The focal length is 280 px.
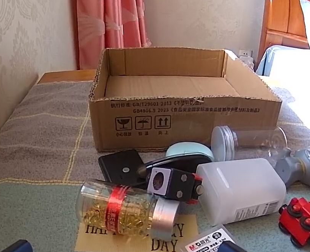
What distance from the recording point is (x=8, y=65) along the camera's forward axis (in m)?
0.46

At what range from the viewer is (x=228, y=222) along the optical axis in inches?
10.48

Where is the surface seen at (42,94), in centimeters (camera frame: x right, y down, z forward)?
(-21.1, -6.6, 50.8)

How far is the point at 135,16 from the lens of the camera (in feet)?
3.75

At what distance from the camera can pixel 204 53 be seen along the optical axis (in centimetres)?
56.1

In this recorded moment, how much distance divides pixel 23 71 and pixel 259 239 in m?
0.52

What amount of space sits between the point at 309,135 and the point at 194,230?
0.30 metres

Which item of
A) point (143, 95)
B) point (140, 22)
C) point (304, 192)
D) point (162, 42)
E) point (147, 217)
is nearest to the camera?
point (147, 217)

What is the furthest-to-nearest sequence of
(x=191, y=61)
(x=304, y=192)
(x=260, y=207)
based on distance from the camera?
(x=191, y=61) → (x=304, y=192) → (x=260, y=207)

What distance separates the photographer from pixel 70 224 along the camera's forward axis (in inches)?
10.48

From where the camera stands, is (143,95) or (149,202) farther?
(143,95)

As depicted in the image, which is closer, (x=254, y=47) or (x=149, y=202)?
(x=149, y=202)

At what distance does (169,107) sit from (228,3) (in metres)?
1.38

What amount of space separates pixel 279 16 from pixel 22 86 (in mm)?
1328

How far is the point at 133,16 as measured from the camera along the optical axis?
1.14 m

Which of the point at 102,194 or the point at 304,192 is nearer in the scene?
the point at 102,194

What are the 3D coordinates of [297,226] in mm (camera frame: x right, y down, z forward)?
(147, 94, 247)

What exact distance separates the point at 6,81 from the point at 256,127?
415mm

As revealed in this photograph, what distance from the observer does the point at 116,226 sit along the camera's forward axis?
0.24 metres

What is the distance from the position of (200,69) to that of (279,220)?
1.229ft

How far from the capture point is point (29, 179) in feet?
1.04

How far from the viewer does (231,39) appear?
158.7cm

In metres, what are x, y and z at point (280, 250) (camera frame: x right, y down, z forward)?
(0.129, 0.117, 0.243)
